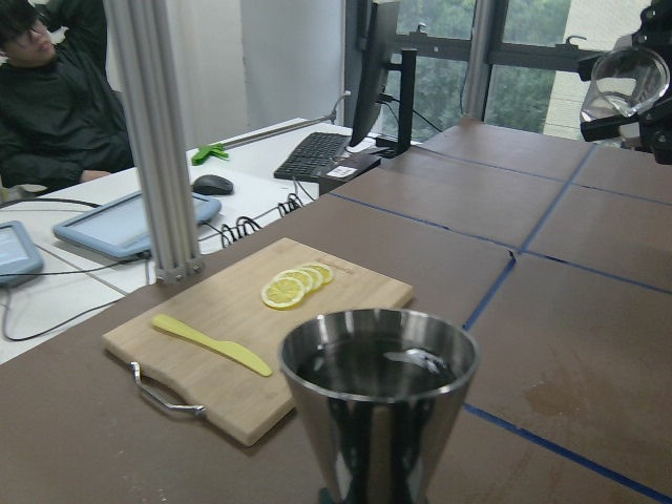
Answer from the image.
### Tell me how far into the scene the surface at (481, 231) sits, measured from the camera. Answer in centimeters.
88.5 cm.

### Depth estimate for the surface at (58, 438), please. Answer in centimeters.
46.0 cm.

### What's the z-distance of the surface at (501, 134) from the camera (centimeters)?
146.0 cm.

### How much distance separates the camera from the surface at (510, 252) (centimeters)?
81.6 cm.

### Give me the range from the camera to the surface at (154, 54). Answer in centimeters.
56.3 cm.

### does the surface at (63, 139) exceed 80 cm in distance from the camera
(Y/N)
Y.

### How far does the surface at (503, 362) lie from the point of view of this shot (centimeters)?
57.7 cm.

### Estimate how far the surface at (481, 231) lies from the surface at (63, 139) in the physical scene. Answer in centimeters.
142.1 cm.

